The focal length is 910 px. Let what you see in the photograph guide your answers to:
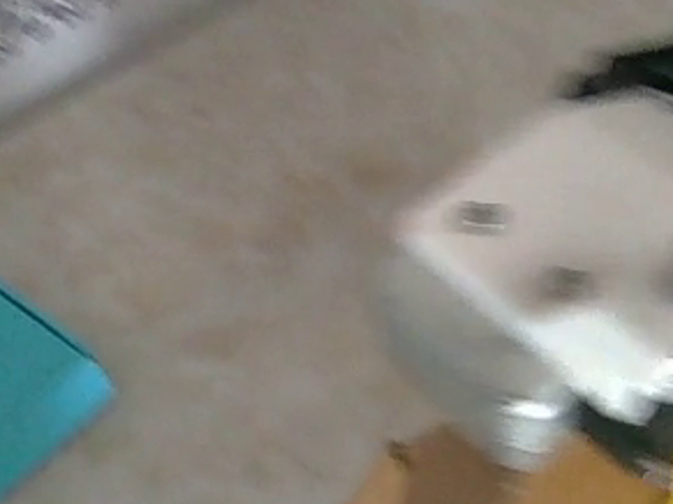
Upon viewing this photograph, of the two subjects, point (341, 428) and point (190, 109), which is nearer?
point (341, 428)

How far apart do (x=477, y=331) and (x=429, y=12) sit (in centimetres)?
60.4

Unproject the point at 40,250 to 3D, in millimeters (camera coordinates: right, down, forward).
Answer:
(-182, -1, 550)

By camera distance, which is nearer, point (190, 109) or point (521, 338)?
point (521, 338)

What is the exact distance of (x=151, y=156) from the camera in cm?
60.8

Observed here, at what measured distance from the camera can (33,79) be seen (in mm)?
656

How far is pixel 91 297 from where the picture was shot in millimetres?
522

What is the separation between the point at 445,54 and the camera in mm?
681

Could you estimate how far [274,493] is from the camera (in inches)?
16.95

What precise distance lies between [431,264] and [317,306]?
14.09 inches

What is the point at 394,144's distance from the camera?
611mm

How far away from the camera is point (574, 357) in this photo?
5.57 inches

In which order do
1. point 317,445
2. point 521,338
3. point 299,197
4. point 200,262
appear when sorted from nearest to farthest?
point 521,338
point 317,445
point 200,262
point 299,197

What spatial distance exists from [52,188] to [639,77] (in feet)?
1.509

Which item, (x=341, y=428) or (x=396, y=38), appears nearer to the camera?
(x=341, y=428)

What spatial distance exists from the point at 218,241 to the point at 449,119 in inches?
7.30

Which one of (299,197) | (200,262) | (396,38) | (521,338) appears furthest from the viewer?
(396,38)

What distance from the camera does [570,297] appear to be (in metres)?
0.148

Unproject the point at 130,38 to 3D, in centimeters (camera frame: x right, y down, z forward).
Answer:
(-15.9, -16.4, 70.3)

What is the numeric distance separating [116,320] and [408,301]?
37.8 centimetres

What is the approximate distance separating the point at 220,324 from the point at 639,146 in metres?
0.362

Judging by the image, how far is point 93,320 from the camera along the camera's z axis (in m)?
0.509

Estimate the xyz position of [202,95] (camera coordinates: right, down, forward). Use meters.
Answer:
(-0.096, -0.111, 0.655)
